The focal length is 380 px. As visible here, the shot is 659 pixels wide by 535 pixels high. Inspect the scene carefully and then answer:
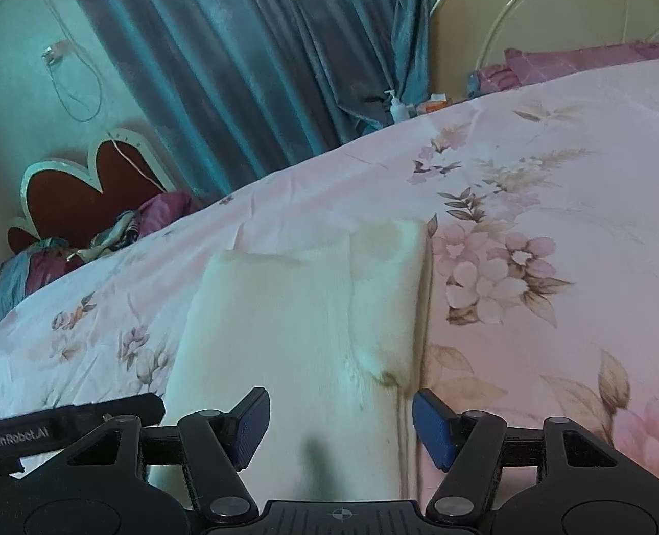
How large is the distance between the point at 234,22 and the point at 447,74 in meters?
0.854

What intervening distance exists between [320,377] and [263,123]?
1462 millimetres

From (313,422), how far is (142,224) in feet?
5.340

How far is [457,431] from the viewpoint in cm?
8.8

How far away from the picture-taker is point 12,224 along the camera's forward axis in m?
1.782

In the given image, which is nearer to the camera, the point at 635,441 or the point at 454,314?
the point at 635,441

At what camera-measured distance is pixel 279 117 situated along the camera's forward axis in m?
1.480

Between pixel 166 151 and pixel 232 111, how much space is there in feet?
1.279

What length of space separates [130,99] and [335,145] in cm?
96.5

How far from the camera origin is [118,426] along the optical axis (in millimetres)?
77

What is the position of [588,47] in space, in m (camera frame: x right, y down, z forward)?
(1.088, -0.979, 1.140)

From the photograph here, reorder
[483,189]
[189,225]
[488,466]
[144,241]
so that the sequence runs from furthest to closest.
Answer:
1. [144,241]
2. [189,225]
3. [483,189]
4. [488,466]

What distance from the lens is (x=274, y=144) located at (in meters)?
1.562

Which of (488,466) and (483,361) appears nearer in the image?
(488,466)

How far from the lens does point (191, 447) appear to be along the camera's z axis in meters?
0.074

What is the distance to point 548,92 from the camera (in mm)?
414

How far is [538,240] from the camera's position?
0.260 meters

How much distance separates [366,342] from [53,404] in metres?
0.438

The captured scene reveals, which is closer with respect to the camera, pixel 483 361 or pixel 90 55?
pixel 483 361

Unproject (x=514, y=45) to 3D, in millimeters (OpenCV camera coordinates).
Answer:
(738, -927, 1228)

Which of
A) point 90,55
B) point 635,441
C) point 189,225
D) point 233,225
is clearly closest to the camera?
point 635,441

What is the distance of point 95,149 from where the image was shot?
5.112 feet

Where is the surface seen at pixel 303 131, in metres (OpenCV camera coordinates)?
(-0.109, -0.562, 1.505)
